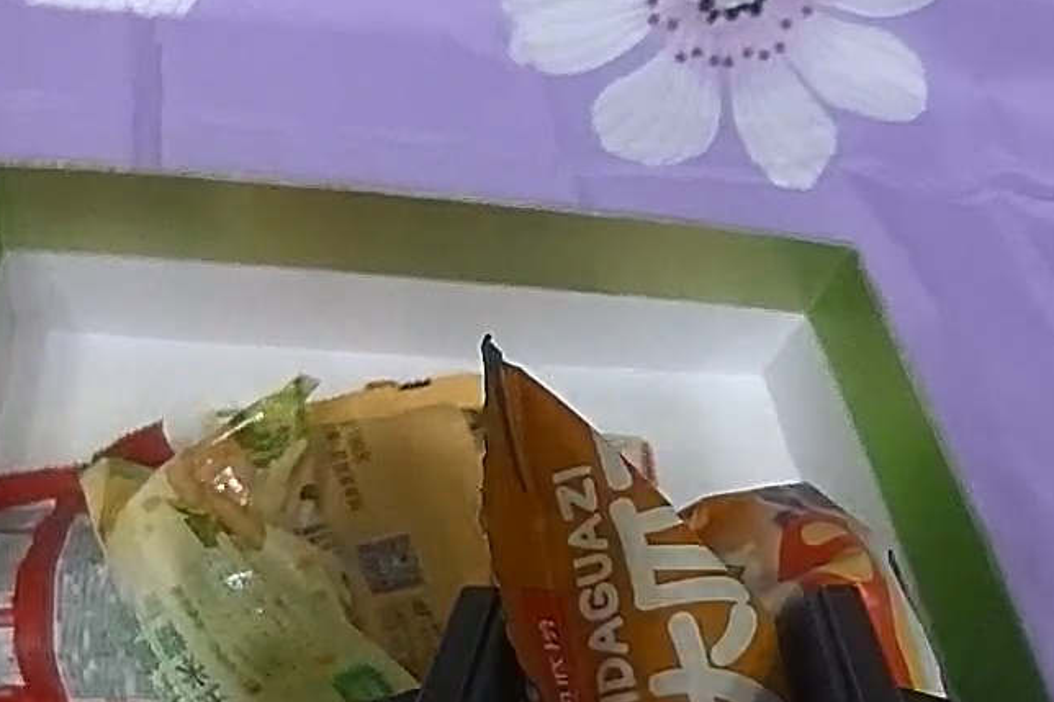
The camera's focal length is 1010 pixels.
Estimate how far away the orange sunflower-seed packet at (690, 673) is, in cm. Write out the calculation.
Actual size ≈ 2.8 cm
Endpoints: (535, 699), (779, 659)
Size in pixels = √((779 - 535)² + (699 - 659)²) = 247 px
Distance = focal length × actual size / size in pixels = 1010 × 2.8 / 247 = 11.4 cm
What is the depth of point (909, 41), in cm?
52.3
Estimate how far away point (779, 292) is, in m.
0.340
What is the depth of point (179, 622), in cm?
18.5
